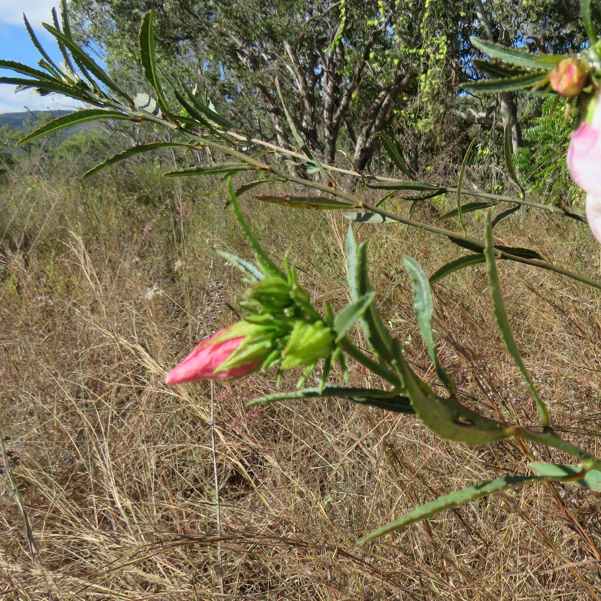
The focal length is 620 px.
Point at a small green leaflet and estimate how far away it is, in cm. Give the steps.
Pixel: (504, 321)
Opposite edges: (488, 216), (544, 425)
Apparent size = sqrt((544 - 488)^2 + (425 - 216)^2) = 216 px
Real size ≈ 7.0 cm
Distance = focal length * real size / apparent size = 620 * 7.0 / 216 = 20.1 cm
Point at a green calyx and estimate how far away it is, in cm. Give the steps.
Pixel: (307, 344)
Opposite edges: (281, 363), (330, 328)
Apparent size = sqrt((330 - 281)^2 + (363 - 328)^2) = 60 px
Real size ≈ 1.8 cm
Distance = focal length * real size / apparent size = 620 * 1.8 / 60 = 18.6 cm
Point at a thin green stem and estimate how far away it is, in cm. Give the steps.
Pixel: (371, 364)
Opposite edges: (342, 342), (401, 386)
Apparent size = sqrt((401 - 342)^2 + (386 - 342)^2) = 74 px
Real size ≈ 2.4 cm
Distance = focal length * real size / apparent size = 620 * 2.4 / 74 = 20.1 cm
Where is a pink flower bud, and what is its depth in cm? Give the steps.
Pixel: (209, 361)
Opposite edges: (165, 378), (259, 361)
Apparent size = sqrt((259 - 165)^2 + (378 - 361)^2) = 96 px
Real size ≈ 3.1 cm
Distance = focal length * real size / apparent size = 620 * 3.1 / 96 = 20.0 cm
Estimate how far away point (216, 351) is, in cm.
20.3
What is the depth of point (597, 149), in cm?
17.8
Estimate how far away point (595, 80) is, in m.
0.19
